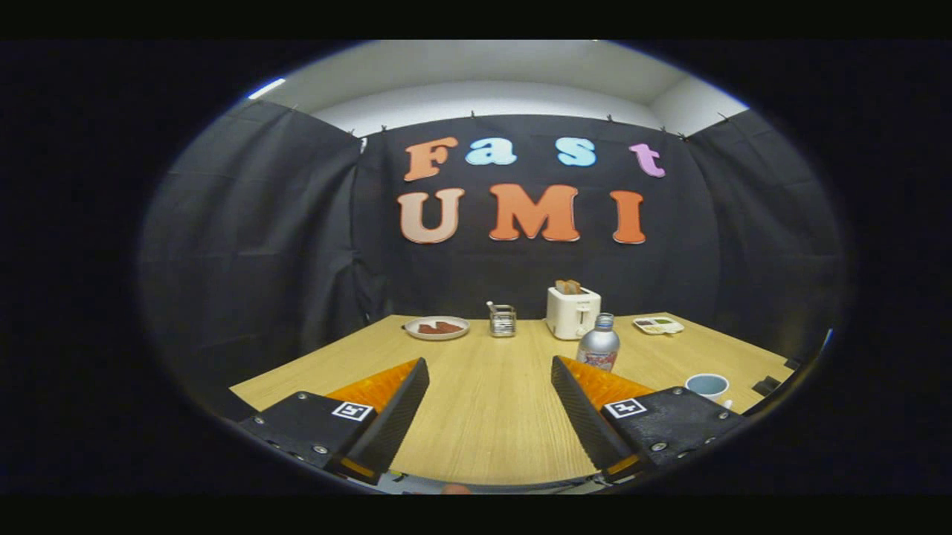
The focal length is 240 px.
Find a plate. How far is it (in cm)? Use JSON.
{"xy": [411, 325], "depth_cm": 75.4}
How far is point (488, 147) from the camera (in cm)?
93.8
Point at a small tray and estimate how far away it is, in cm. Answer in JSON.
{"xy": [652, 324], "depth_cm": 65.6}
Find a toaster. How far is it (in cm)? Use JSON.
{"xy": [573, 310], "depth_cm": 60.8}
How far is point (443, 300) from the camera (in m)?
1.062
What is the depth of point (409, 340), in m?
0.654
